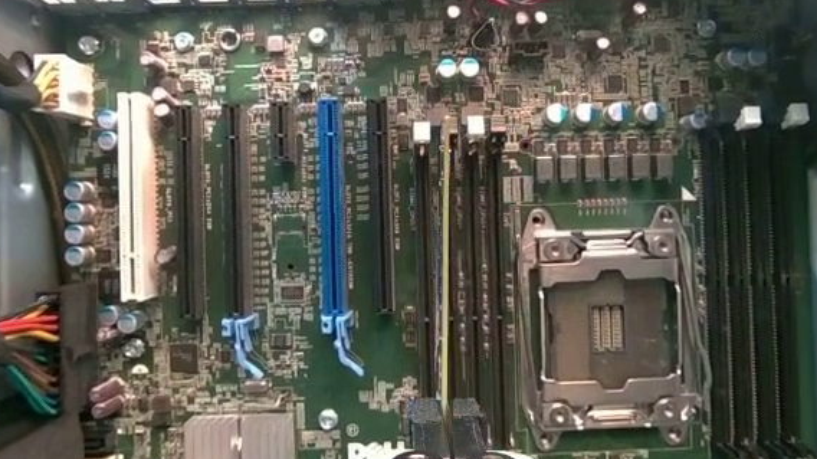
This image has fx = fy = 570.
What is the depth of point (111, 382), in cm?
23.8
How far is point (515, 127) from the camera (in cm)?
24.7
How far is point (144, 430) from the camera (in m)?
0.242
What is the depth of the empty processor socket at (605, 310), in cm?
24.2
